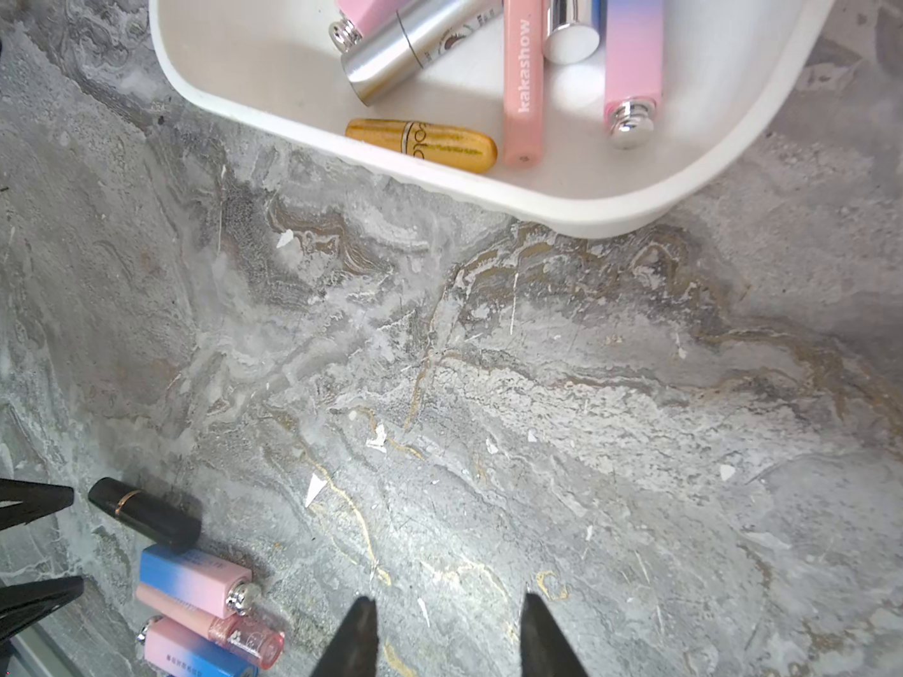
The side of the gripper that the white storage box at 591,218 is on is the right.
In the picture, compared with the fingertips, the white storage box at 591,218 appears higher.
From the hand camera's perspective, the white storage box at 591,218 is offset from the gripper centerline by 0.071 m up.
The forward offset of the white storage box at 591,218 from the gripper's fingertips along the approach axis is 0.066 m.
